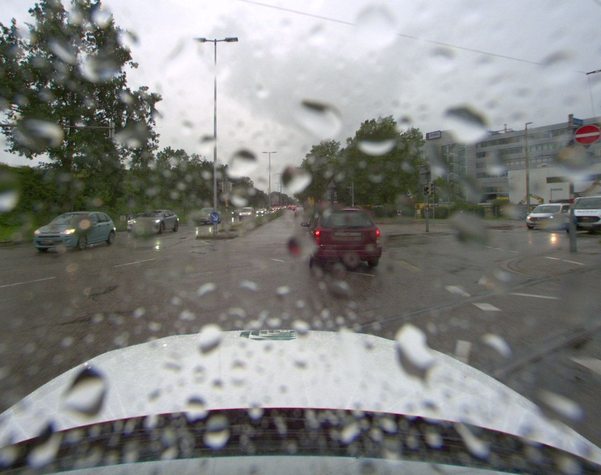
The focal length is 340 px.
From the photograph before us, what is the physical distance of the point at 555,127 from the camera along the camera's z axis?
1148 cm

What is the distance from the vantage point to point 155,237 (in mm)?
17585

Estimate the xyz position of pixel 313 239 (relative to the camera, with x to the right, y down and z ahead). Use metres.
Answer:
(0.24, 0.02, 7.59)

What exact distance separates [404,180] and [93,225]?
46456 mm

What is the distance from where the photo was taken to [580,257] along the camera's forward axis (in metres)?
10.2

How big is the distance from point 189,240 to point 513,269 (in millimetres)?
13419

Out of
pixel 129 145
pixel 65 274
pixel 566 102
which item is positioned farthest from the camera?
pixel 129 145

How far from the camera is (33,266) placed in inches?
338

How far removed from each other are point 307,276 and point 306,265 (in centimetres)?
42

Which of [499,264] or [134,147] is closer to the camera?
[499,264]

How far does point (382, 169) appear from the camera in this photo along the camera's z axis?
169 ft

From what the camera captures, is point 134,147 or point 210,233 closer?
point 210,233

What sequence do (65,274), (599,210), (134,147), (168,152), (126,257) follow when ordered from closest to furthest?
(65,274) → (126,257) → (599,210) → (134,147) → (168,152)

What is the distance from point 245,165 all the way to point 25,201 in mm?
25154

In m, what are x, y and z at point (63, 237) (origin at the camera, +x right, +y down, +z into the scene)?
(-8.93, 0.01, 11.83)

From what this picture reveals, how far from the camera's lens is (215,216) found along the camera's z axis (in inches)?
679

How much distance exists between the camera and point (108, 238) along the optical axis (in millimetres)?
14447

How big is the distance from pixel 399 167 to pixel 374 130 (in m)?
7.09

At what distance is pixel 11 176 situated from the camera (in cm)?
3077

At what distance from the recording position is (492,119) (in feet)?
39.7

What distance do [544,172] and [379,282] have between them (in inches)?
331

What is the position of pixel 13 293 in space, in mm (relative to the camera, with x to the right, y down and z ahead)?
(-5141, 1006, 5648)

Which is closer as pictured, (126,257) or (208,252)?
(126,257)
